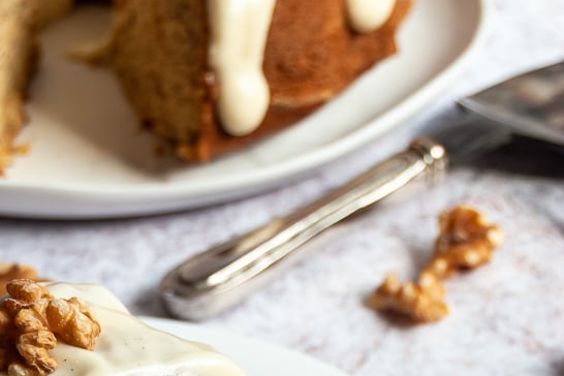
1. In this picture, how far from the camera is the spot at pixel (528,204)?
The camera sees the spot at pixel (528,204) at a depth of 71.4 cm.
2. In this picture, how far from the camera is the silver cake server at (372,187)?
The camera sees the silver cake server at (372,187) at a depth of 68.3 cm.
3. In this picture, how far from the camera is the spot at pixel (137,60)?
The camera sees the spot at pixel (137,60) at a depth of 74.1 cm.
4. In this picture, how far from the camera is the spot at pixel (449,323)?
The camera sees the spot at pixel (449,323) at a depth of 65.2 cm.
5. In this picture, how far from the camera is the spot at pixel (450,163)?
The camera sees the spot at pixel (450,163) at a depth of 71.8 cm.
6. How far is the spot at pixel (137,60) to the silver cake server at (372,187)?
The direct distance between the spot at pixel (137,60) and the silver cake server at (372,187) works out to 11.0 cm.
